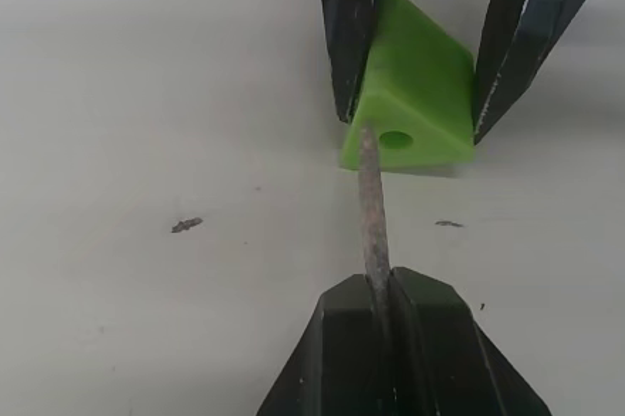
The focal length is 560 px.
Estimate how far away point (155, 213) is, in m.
0.143
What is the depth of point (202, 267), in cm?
13.6
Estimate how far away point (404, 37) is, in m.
0.126
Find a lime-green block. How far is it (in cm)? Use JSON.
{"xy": [418, 83], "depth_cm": 12.6}
